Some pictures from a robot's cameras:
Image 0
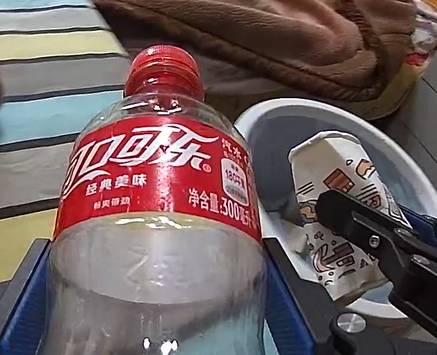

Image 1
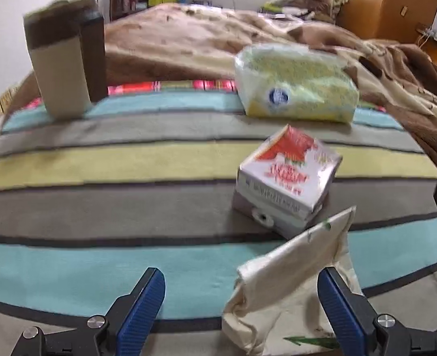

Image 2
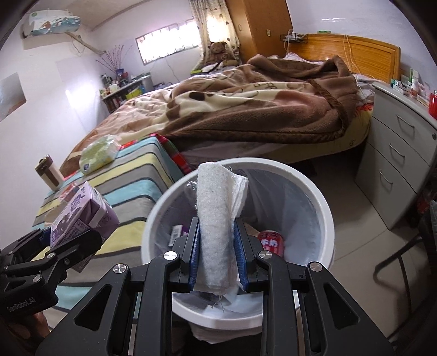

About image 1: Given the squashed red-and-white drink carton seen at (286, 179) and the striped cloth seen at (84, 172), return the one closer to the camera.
the squashed red-and-white drink carton
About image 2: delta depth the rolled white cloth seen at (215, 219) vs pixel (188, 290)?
1.8 inches
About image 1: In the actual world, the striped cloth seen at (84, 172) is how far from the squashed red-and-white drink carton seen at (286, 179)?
6.1 inches
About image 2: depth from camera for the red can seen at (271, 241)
9.5 inches
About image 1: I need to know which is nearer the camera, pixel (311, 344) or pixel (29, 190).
pixel (311, 344)
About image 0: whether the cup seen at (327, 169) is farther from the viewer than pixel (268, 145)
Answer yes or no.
no
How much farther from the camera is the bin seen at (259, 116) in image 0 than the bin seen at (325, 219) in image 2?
7.6 inches
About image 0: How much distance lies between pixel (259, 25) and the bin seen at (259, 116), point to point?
13.1 inches
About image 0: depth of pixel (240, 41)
24.3 inches
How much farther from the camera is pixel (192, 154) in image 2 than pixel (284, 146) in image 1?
14.5 inches
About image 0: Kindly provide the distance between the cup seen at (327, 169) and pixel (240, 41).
18.8 inches
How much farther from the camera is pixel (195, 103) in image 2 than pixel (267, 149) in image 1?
19.9 inches
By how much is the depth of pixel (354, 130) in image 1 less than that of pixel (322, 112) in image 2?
8.6 inches
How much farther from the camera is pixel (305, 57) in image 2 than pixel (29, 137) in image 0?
35.1 inches
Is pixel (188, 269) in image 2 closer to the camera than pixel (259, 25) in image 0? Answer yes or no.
yes
